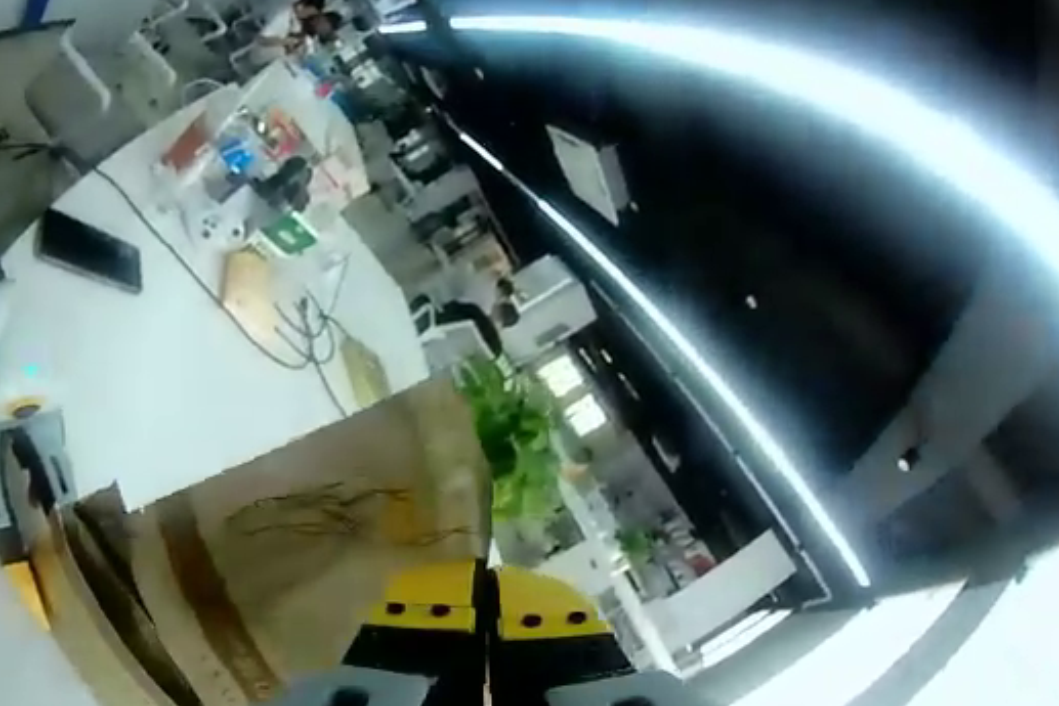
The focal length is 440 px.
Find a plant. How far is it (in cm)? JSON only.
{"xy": [513, 408], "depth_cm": 83.9}
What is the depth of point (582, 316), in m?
5.860
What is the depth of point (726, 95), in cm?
202.5
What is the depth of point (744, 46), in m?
1.432
